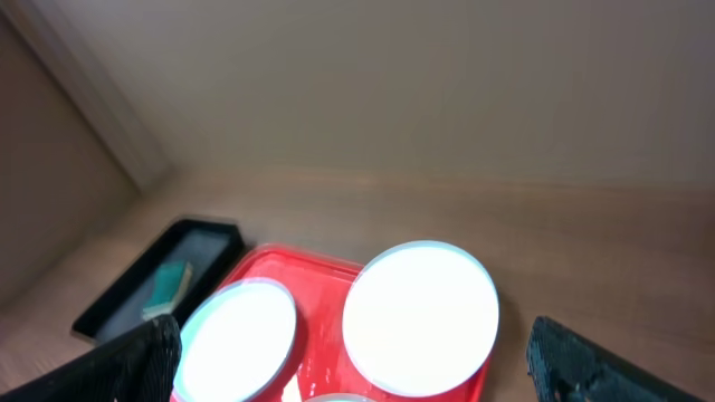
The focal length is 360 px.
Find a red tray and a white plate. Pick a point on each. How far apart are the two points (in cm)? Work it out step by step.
Red tray: pixel (316, 277), depth ~ 54.9 cm
White plate: pixel (420, 314), depth ~ 44.8 cm
Difference in the image plane ~ 14.1 cm
Depth difference = 54.9 - 44.8 = 10.1 cm
Straight-line distance = sqrt(difference in the image plane**2 + depth difference**2) = sqrt(14.1**2 + 10.1**2) = 17.3 cm
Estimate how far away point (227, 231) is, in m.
0.672
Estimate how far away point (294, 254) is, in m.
0.592
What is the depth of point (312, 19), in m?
0.544
